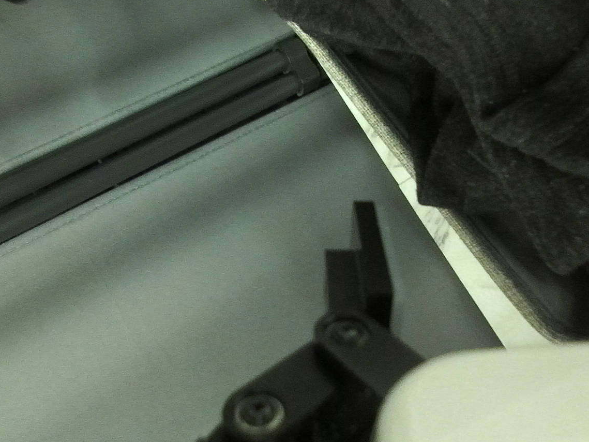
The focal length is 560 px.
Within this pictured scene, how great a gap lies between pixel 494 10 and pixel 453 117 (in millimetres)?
58

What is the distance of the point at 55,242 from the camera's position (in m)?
0.410

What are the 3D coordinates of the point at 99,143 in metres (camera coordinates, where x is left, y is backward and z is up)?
(0.149, -0.429, 0.059)

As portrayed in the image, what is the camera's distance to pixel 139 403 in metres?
0.393

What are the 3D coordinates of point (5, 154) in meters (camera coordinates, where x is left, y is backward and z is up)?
(0.210, -0.410, 0.048)

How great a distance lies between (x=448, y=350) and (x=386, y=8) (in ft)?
1.071

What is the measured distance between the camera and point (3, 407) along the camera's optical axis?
369mm

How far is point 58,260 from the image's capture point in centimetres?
40.7

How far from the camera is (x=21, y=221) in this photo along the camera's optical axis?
40.1 cm

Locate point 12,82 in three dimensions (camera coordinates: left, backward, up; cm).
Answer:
(21.3, -42.6, 10.4)

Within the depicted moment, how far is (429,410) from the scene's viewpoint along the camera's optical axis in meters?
0.069

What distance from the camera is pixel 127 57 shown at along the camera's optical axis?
0.460 metres

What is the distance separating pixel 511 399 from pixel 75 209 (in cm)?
40.4

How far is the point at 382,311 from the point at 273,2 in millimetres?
243

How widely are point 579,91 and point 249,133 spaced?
31.3 cm

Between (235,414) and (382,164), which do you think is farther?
(382,164)

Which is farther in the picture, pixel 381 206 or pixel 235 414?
pixel 381 206

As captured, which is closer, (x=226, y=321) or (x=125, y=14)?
(x=226, y=321)

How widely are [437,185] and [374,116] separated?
0.166 feet

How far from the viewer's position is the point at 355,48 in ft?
0.980

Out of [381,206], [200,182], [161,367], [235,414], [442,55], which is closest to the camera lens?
[235,414]

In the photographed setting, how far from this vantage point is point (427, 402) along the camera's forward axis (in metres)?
0.070

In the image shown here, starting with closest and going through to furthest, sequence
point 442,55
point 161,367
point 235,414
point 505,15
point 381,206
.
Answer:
point 235,414
point 505,15
point 442,55
point 161,367
point 381,206
